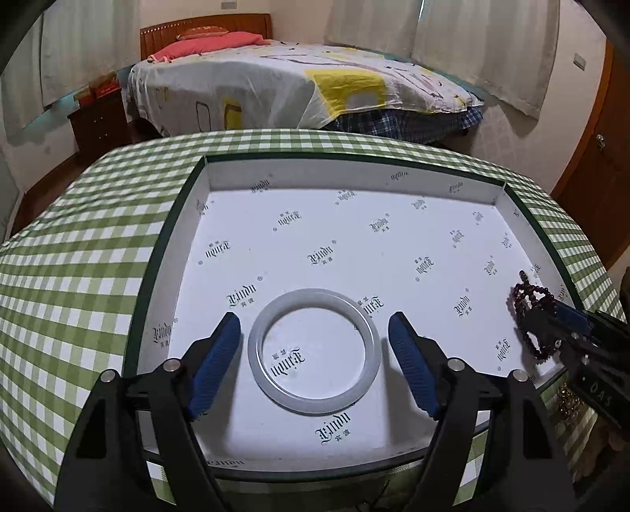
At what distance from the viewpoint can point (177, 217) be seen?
0.140 m

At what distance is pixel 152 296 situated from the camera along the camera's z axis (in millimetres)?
104

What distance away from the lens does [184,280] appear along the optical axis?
142 mm

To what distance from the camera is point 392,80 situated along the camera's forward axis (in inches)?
17.21

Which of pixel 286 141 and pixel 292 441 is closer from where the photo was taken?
pixel 292 441

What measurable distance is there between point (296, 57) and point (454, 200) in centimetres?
56.9

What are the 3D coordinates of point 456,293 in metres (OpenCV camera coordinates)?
(0.102, 0.029, 0.154)

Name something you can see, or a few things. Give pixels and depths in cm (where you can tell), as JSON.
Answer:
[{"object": "white bangle", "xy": [315, 351]}, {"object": "beads", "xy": [518, 297], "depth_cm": 14.1}, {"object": "dark nightstand", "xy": [99, 122]}, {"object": "green checked cloth", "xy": [79, 268]}, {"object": "bed", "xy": [295, 83], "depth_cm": 32.5}, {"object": "shallow white-lined box", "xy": [354, 173], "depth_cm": 20.5}]

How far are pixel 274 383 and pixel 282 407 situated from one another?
0.014 meters

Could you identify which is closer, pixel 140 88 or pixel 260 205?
pixel 260 205

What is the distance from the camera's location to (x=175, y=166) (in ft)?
0.850

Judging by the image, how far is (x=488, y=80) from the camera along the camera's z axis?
2.889 ft

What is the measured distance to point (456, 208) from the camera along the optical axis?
0.722 feet

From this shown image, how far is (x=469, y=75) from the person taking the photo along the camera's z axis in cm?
92.8

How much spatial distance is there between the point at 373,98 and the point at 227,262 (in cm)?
46.0

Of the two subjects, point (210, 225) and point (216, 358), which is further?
point (210, 225)

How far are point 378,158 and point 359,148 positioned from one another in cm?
13.1

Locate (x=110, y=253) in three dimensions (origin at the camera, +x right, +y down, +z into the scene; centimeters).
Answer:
(-16.8, 0.0, 14.7)
